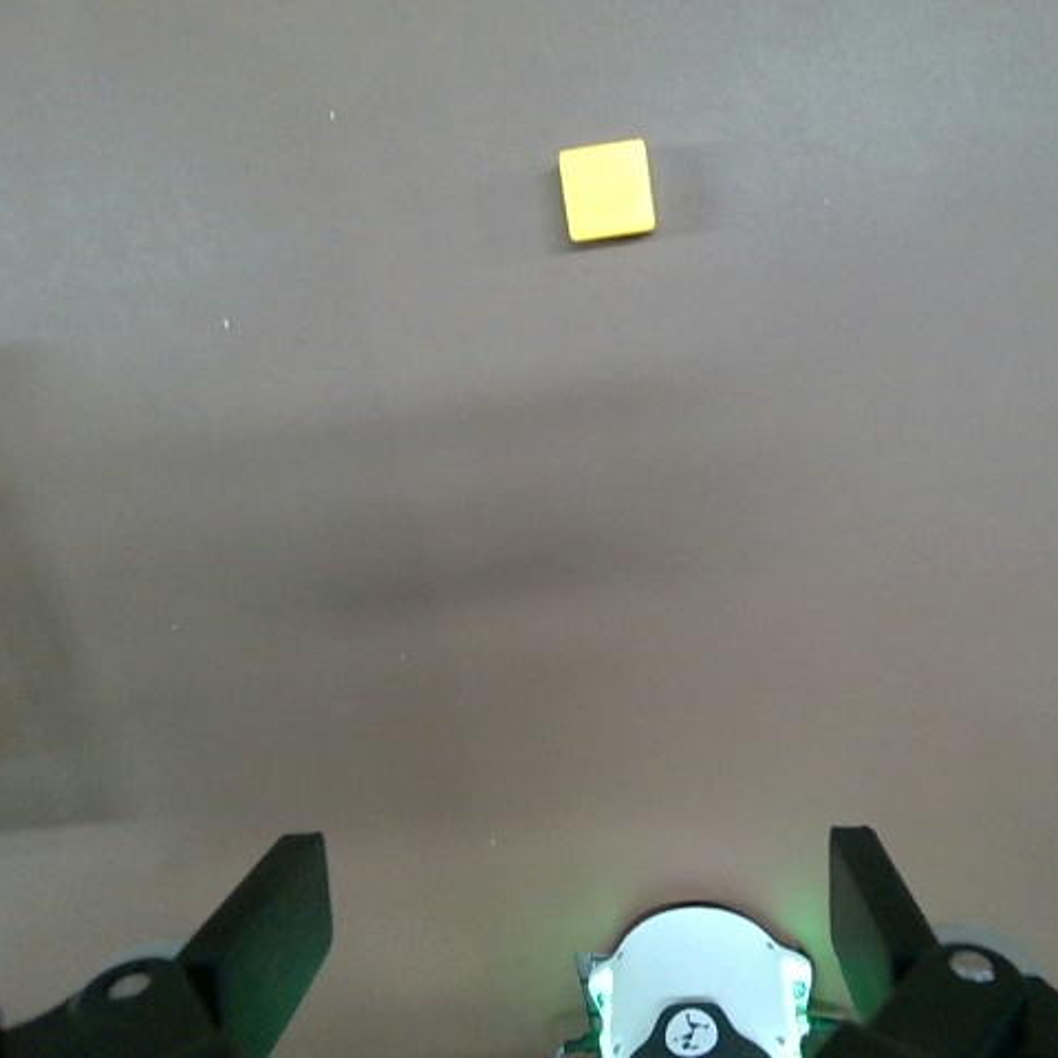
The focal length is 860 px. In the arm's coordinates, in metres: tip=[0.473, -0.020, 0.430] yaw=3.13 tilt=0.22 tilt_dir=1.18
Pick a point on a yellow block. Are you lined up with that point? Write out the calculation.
Yellow block: pixel (609, 197)
Spot straight below the gripper: (664, 419)
Offset right in the picture ≈ -0.030 m
Offset up in the picture ≈ 0.138 m
Picture right, in the arm's axes = (cos(yaw), sin(yaw)) = (cos(3.13), sin(3.13)) = (-1.000, 0.012)
Picture up, in the arm's axes = (-sin(yaw), cos(yaw)) = (-0.012, -1.000)
Move = offset right · picture right + offset up · picture up = -0.030 · (-1.000, 0.012) + 0.138 · (-0.012, -1.000) = (0.028, -0.138) m
New position = tip + move = (0.473, -0.020) + (0.028, -0.138) = (0.501, -0.158) m
Distance to move = √(0.028² + (-0.138)²) = 0.141 m
Lined up (within 0.02 m)? 0.141 ≥ 0.02, so no
